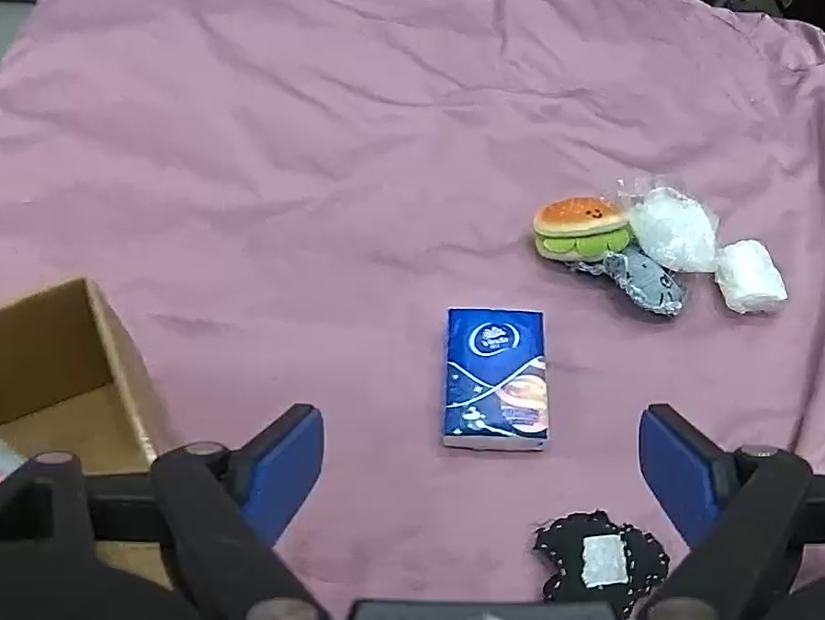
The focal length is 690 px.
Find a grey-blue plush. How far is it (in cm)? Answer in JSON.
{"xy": [648, 284], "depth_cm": 39.9}
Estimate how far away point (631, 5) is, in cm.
61.9
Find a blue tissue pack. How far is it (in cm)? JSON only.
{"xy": [496, 381], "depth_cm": 34.4}
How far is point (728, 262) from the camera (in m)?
0.418
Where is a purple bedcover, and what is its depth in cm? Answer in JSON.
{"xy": [354, 100], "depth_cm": 46.8}
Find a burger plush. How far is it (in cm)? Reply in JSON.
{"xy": [581, 229], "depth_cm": 39.5}
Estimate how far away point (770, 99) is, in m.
0.591
